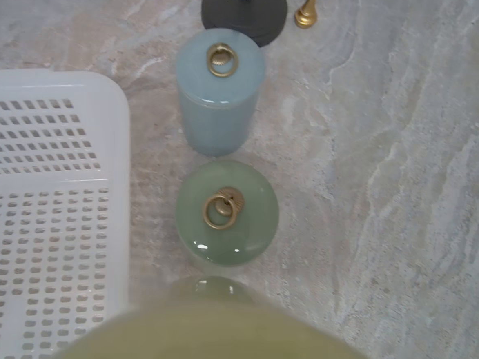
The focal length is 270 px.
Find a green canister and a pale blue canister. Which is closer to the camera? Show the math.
Green canister: at (230, 249), depth ≈ 19.8 cm
Pale blue canister: at (218, 122), depth ≈ 25.7 cm
Depths: 19.8 < 25.7
Closer: green canister
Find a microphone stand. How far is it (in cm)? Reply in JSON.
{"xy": [268, 9], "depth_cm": 36.0}
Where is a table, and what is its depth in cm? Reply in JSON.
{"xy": [420, 173], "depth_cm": 31.2}
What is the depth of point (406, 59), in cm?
35.7
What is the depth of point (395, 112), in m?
0.334
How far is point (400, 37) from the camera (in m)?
0.367
